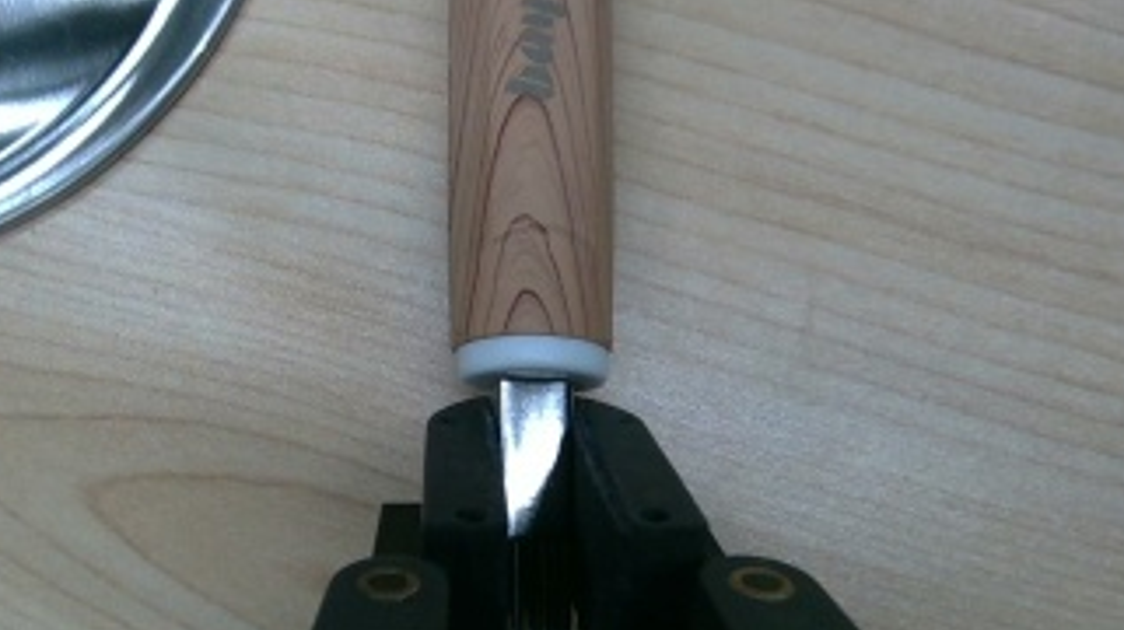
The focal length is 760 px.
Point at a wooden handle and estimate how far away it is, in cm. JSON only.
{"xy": [530, 40], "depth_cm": 8.4}
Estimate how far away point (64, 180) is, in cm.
12.0
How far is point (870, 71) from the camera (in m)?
0.115
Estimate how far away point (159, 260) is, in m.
0.119
